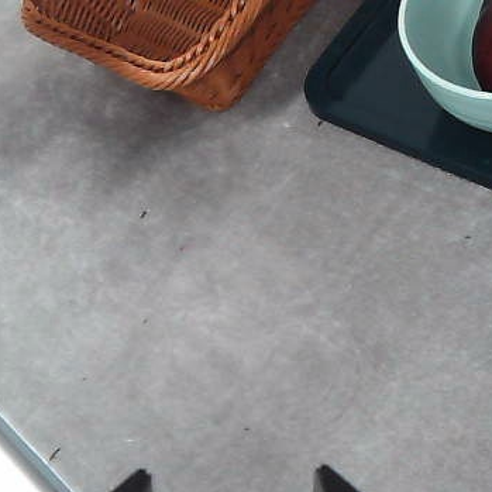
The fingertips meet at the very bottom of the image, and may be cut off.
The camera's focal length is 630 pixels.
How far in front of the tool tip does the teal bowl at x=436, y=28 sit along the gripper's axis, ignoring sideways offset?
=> I'd say 25.3 cm.
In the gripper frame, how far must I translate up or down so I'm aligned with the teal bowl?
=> Moving 10.0 cm up aligns it.
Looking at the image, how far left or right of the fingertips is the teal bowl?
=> Maybe 10.4 cm to the right.
